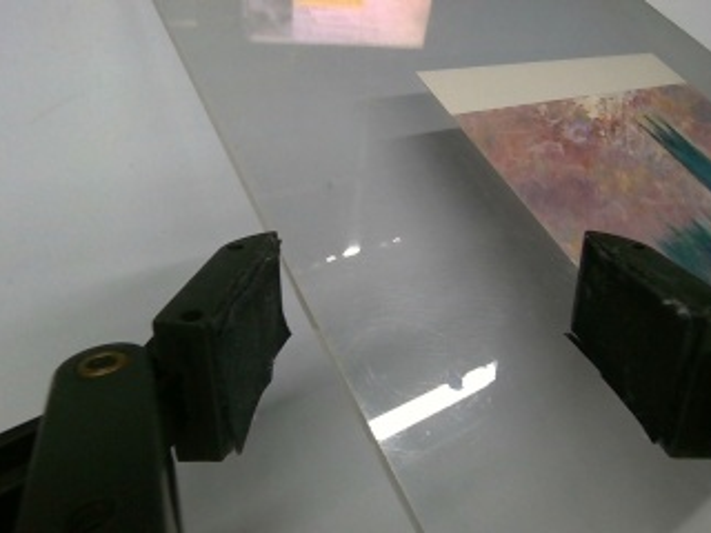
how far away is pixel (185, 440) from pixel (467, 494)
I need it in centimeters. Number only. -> 8.1
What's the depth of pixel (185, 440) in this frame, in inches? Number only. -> 2.9
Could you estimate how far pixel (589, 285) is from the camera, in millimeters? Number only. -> 92
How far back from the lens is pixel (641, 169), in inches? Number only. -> 5.7
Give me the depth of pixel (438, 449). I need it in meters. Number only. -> 0.127
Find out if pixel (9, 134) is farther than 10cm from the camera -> yes
